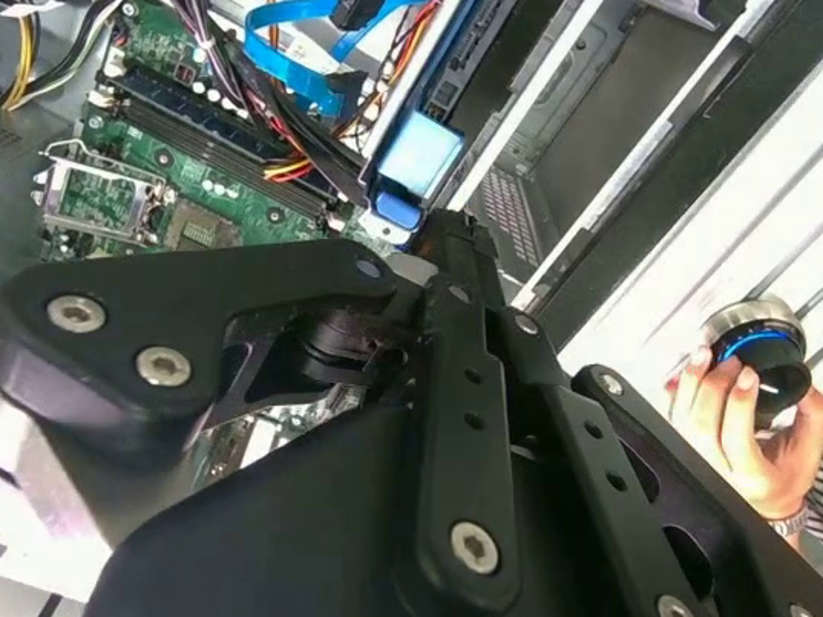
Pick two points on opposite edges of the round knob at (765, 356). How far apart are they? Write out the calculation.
Real span ≈ 7.6 cm
Edges: (731, 305), (797, 402)
Span in the image = √((797 - 731)² + (402 - 305)²) = 117 px
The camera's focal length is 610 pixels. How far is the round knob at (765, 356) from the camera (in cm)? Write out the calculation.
Distance = focal length · real span / span in the image = 610 · 7.6 / 117 = 39.6 cm
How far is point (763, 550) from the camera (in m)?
0.09
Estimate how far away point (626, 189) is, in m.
0.21
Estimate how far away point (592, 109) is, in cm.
32.6
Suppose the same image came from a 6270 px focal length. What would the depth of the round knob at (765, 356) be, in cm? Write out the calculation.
Distance = focal length · real span / span in the image = 6270 · 7.6 / 117 = 407.3 cm
